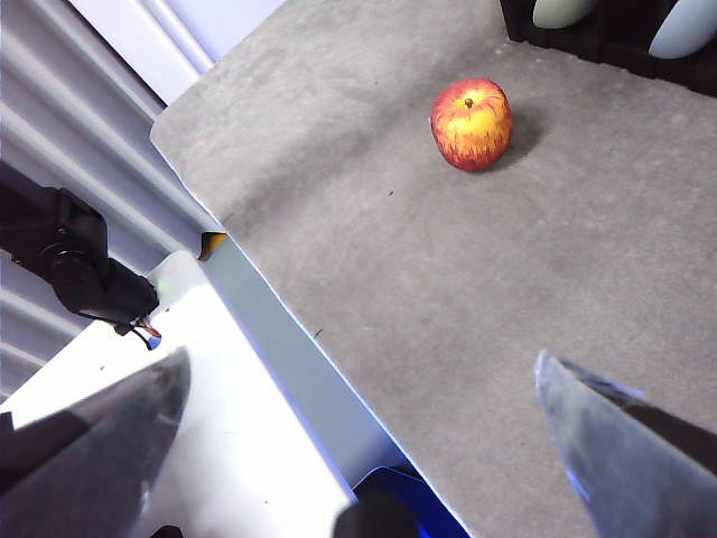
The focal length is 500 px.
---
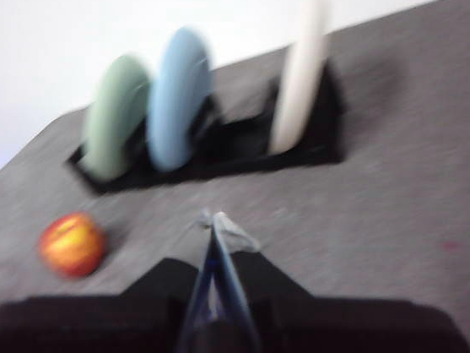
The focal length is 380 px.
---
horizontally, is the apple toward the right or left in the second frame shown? Left
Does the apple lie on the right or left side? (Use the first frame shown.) Right
